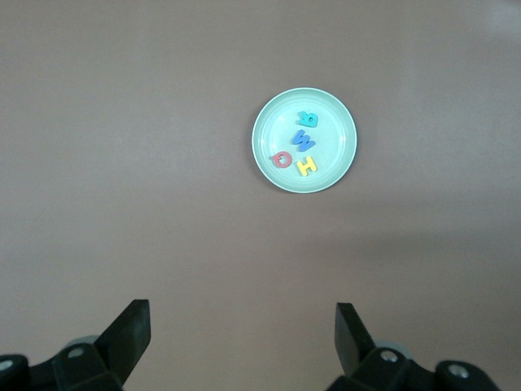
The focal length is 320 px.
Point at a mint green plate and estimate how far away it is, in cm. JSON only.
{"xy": [312, 110], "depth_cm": 61.5}
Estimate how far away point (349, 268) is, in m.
0.647
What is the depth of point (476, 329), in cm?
65.1
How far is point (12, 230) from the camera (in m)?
0.662
